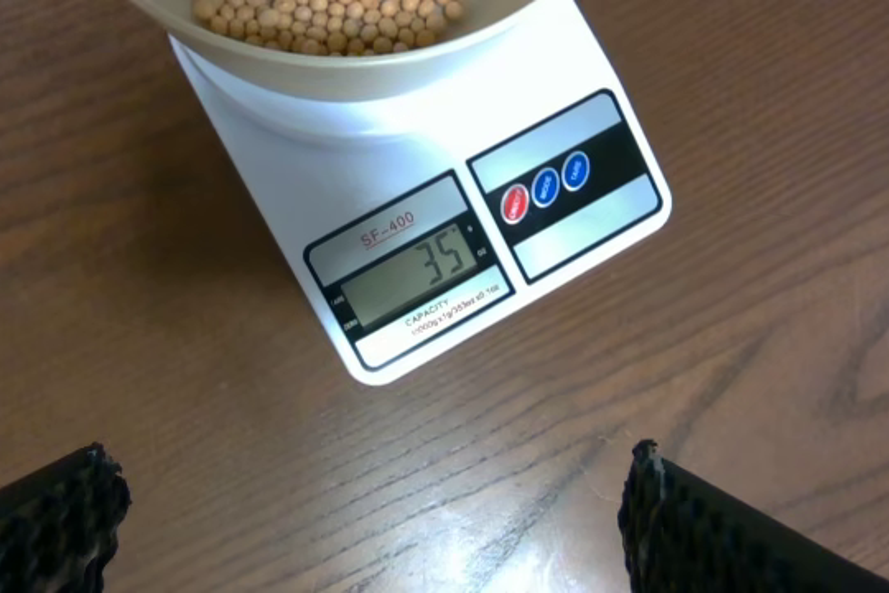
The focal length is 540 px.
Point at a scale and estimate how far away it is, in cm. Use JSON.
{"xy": [448, 195], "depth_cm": 21.3}
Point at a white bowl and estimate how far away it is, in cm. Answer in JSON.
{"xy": [325, 79], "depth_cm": 13.9}
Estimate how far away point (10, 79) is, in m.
0.21
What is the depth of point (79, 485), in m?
0.09
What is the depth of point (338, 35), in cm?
18.6
